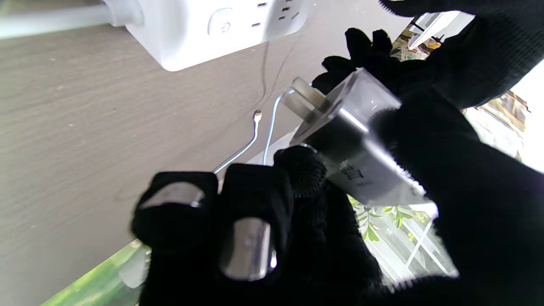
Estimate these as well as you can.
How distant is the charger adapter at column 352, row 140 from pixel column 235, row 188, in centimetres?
5.1 cm
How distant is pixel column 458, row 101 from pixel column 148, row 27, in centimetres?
18.7 cm
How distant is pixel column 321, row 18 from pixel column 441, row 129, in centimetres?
24.8 cm
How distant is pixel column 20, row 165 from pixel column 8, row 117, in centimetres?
3.9 cm
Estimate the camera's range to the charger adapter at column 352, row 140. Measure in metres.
Roughly 0.092 m.
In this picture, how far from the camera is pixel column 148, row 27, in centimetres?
I'd estimate 10.2 cm.
